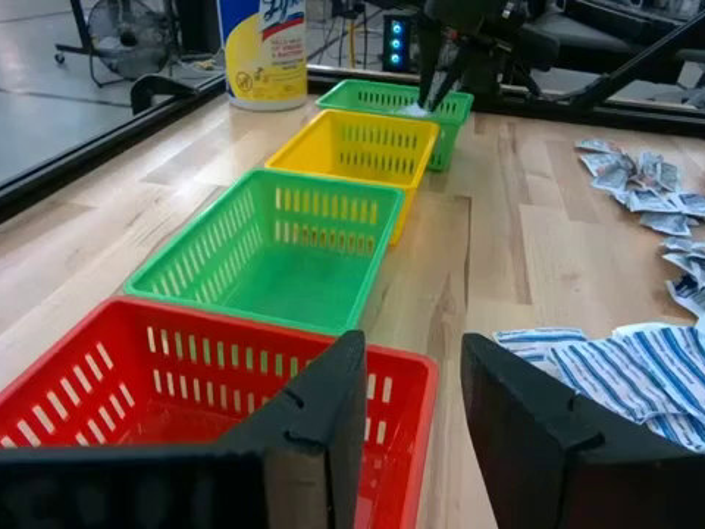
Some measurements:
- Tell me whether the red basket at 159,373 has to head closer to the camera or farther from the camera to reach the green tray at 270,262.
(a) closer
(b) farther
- b
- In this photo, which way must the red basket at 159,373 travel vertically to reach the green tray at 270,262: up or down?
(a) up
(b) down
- a
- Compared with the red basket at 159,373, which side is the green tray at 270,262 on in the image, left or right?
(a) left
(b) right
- b
